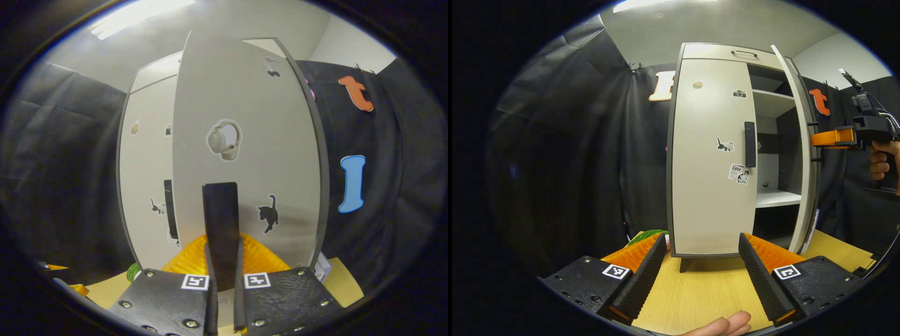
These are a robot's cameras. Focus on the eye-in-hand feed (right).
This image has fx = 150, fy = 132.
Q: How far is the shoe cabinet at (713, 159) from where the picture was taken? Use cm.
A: About 40 cm.
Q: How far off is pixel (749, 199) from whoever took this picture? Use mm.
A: About 388 mm.
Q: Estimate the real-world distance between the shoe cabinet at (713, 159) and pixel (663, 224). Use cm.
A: About 69 cm.
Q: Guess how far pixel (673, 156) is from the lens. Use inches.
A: About 16 in.
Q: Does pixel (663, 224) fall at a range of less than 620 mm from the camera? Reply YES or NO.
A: NO.
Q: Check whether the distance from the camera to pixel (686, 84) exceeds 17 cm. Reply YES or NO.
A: YES.
